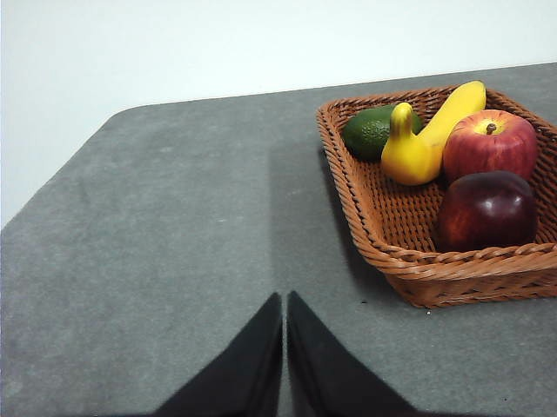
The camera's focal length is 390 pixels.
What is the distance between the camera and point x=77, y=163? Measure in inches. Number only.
20.6
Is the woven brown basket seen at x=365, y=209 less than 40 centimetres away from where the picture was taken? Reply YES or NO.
YES.
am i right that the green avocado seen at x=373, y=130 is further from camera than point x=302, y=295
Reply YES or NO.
YES.
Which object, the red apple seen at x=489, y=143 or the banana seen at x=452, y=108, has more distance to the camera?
banana
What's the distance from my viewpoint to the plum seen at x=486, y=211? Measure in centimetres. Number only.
24.8
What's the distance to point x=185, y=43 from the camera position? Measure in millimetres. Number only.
664
